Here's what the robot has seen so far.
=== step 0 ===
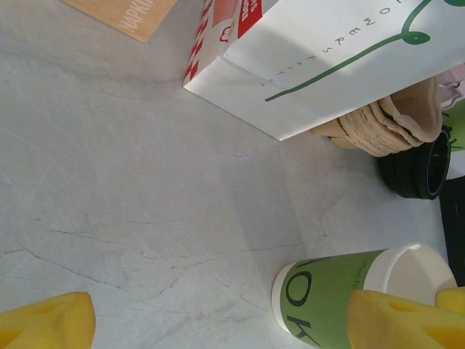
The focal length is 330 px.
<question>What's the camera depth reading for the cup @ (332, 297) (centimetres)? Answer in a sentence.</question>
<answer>Seen from the camera, the cup @ (332, 297) lies at a depth of 21.7 centimetres.</answer>
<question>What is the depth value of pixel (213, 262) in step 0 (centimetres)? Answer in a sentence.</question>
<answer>The camera sees pixel (213, 262) in step 0 at a depth of 24.9 centimetres.</answer>
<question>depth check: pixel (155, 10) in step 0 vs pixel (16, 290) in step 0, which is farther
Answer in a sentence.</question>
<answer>Between pixel (155, 10) in step 0 and pixel (16, 290) in step 0, the more distant from the lens is pixel (155, 10) in step 0.</answer>
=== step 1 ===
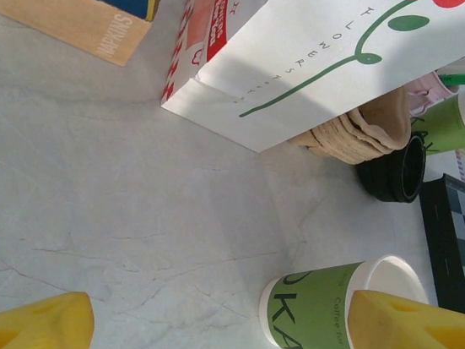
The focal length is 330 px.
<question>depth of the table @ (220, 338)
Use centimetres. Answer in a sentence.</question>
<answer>The distance from the camera to the table @ (220, 338) comes out to 25.8 centimetres.</answer>
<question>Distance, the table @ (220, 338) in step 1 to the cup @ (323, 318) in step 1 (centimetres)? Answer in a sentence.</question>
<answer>The distance from the table @ (220, 338) in step 1 to the cup @ (323, 318) in step 1 is 8.5 centimetres.</answer>
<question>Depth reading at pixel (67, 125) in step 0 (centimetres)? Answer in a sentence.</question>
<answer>Pixel (67, 125) in step 0 is at a depth of 20.6 centimetres.</answer>
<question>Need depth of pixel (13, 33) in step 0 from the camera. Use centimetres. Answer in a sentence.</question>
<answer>Looking through the camera, pixel (13, 33) in step 0 is about 19.9 centimetres away.</answer>
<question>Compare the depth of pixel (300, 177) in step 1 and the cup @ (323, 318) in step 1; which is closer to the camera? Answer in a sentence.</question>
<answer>For pixel (300, 177) in step 1 versus the cup @ (323, 318) in step 1, closer to the camera is the cup @ (323, 318) in step 1.</answer>
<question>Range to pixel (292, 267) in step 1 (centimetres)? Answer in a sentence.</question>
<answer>The scene depth at pixel (292, 267) in step 1 is 32.7 centimetres.</answer>
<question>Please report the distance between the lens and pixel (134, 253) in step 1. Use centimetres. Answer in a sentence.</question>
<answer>The estimated depth of pixel (134, 253) in step 1 from the camera is 23.4 centimetres.</answer>
